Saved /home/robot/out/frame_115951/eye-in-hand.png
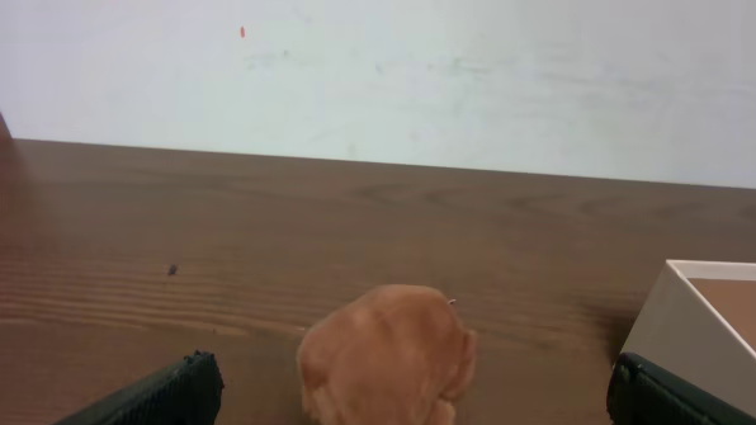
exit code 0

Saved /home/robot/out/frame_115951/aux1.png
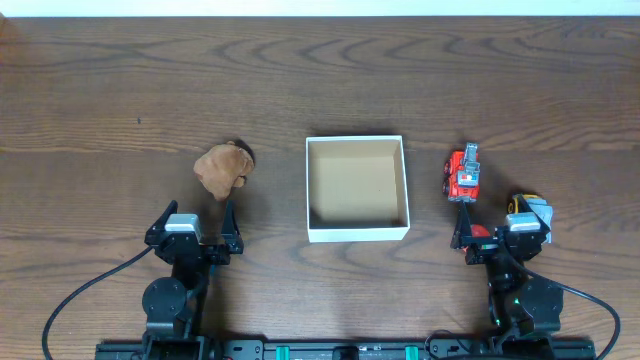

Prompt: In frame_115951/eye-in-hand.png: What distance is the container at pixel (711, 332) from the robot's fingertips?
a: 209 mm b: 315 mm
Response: a: 209 mm

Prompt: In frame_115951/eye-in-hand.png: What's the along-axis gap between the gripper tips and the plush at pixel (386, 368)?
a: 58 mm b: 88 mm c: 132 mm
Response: b: 88 mm

